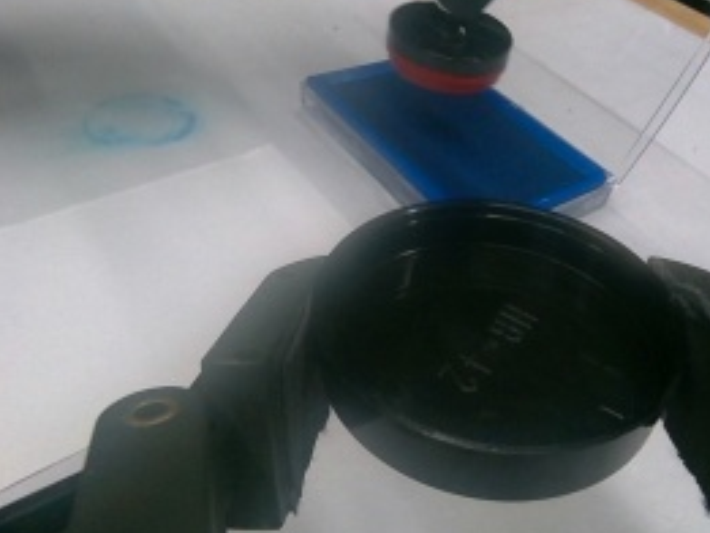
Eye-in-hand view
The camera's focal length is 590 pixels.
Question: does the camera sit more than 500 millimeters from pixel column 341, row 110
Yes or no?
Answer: No.

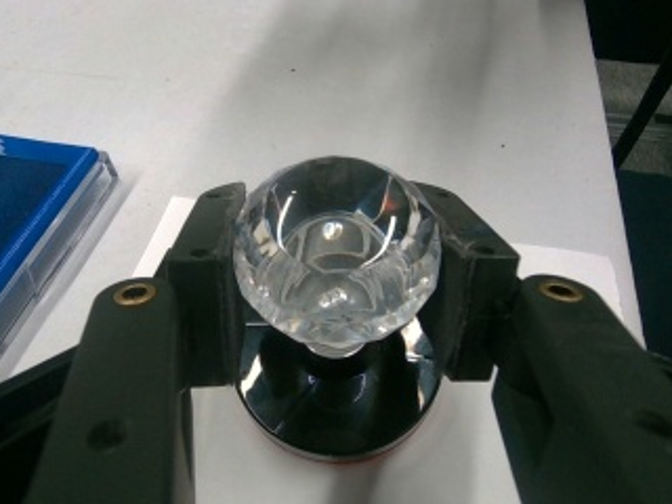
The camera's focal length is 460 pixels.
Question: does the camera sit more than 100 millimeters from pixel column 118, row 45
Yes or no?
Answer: Yes.

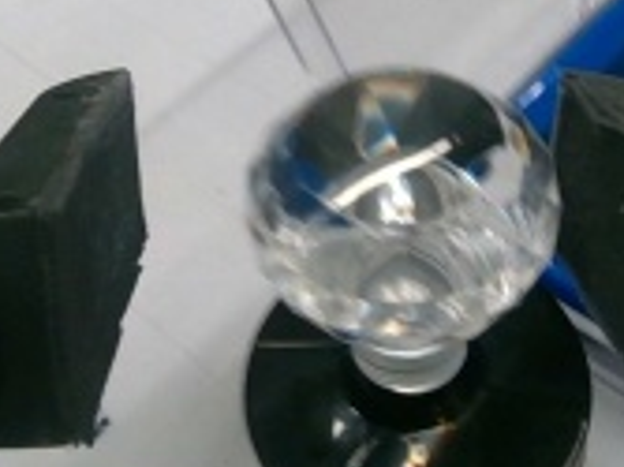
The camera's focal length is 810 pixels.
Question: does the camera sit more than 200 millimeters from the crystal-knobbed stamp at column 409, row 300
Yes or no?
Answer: No.

